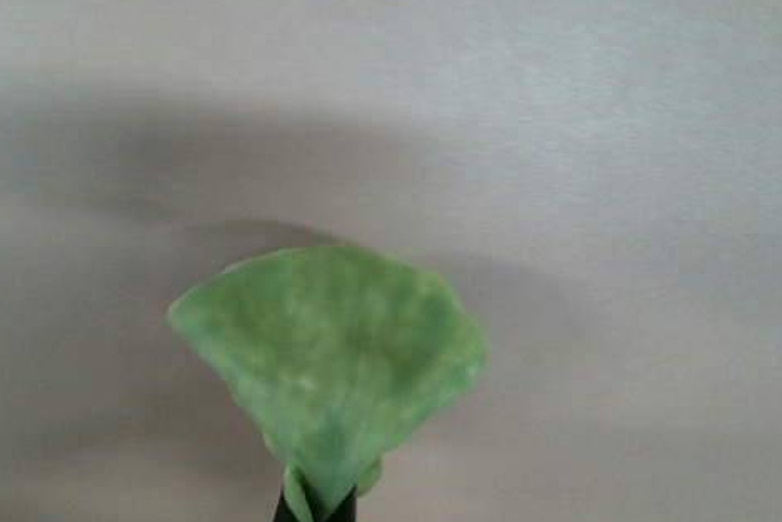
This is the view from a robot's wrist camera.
Query: Give me the width of the lettuce seen at <329, 364>, please.
Result: About 0.060 metres.
Query: i need the depth for the lettuce seen at <329, 364>
Result: I'd estimate 0.161 metres.
